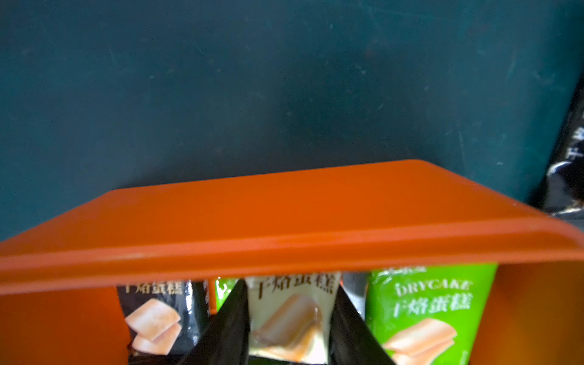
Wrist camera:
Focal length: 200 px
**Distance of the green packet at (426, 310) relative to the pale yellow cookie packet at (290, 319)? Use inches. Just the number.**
2

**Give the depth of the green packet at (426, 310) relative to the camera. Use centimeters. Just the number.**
7

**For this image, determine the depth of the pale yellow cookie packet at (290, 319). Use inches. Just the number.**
3

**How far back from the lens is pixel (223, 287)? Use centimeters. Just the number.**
10

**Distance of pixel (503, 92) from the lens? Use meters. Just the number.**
0.08

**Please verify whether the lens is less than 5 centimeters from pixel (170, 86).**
No.

